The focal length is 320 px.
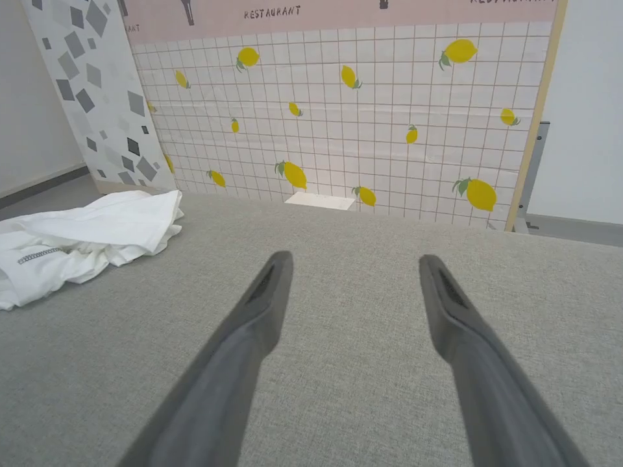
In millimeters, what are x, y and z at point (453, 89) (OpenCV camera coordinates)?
(345, -352, 742)

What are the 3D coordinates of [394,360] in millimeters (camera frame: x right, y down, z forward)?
(63, 97, 239)

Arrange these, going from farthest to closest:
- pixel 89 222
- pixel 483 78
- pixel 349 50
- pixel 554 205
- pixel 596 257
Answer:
pixel 554 205
pixel 349 50
pixel 483 78
pixel 89 222
pixel 596 257

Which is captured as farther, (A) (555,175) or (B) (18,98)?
(B) (18,98)

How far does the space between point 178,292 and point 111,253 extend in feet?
0.370

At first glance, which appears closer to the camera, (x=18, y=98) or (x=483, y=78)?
(x=483, y=78)

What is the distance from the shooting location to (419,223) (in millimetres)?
419

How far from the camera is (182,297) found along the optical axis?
330 millimetres

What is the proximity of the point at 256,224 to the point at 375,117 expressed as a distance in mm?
569

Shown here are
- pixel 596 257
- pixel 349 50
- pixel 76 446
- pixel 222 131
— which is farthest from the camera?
pixel 222 131

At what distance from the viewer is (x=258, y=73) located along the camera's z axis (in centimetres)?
95.4

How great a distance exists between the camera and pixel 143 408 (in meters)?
0.234

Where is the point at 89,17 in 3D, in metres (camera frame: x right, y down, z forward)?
(-0.754, -0.734, 1.117)

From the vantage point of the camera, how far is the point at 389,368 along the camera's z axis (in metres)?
0.233

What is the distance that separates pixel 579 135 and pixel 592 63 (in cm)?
18.4

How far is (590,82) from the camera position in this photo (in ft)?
2.428

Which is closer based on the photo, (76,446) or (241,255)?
(76,446)

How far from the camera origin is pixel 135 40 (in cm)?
108.5

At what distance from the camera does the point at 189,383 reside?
0.071 m

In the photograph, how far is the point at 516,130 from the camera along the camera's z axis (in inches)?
28.23

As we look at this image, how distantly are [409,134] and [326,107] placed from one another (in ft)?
0.814

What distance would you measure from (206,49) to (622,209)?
133.9cm

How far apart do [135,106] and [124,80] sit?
90 millimetres
